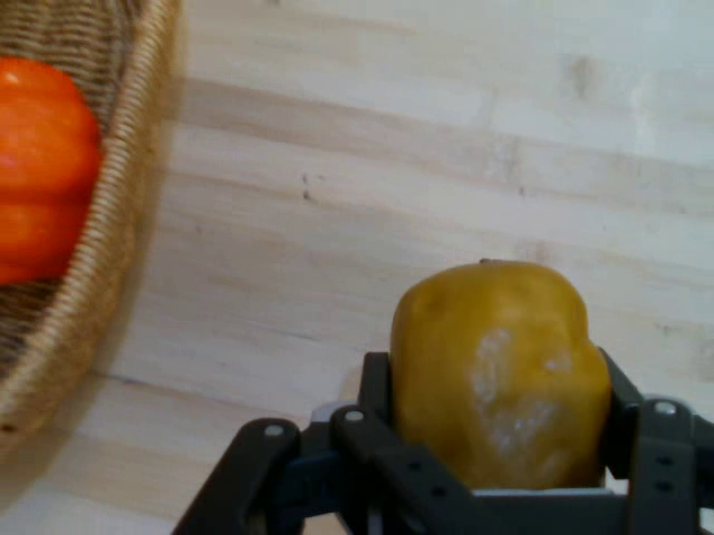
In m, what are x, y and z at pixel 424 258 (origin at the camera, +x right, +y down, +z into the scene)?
(0.028, -0.004, 0.283)

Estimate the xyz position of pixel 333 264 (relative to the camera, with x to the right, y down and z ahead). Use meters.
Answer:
(-0.010, -0.001, 0.283)

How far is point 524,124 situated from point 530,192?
0.110 ft

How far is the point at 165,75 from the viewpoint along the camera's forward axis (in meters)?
0.25

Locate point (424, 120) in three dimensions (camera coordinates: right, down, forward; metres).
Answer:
(0.030, -0.066, 0.305)

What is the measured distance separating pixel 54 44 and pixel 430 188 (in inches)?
7.31

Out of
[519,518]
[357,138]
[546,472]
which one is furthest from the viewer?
[357,138]

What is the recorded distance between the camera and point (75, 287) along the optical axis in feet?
0.67

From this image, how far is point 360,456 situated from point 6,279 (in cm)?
17.4

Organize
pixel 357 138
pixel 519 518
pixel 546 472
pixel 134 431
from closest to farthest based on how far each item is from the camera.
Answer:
1. pixel 519 518
2. pixel 546 472
3. pixel 134 431
4. pixel 357 138

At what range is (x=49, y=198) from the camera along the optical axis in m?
0.23

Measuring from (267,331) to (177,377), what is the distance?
0.04 meters

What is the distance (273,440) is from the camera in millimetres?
129

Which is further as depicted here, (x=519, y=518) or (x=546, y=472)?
(x=546, y=472)

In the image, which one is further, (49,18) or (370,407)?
(49,18)

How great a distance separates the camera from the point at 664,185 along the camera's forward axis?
0.29m

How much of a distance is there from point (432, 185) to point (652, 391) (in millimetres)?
121

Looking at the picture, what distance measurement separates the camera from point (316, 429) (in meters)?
0.14

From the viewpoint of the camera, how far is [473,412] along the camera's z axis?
5.66 inches

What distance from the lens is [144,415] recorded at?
264mm

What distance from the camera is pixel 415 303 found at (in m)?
0.17

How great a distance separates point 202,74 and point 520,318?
0.727 ft
